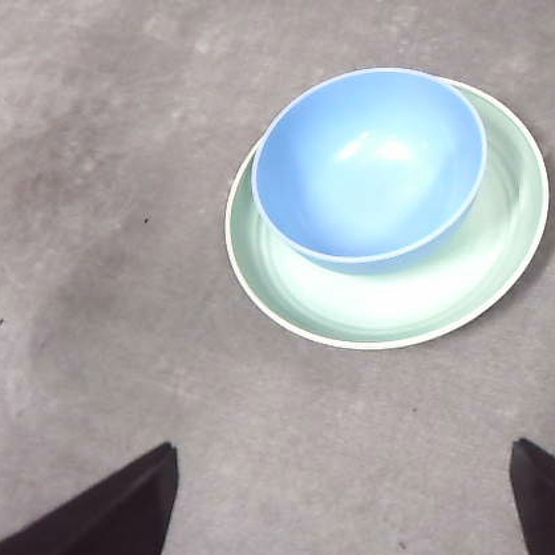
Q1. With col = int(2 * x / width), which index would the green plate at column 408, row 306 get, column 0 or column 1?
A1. Column 1.

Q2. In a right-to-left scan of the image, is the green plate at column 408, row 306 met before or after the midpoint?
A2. Before.

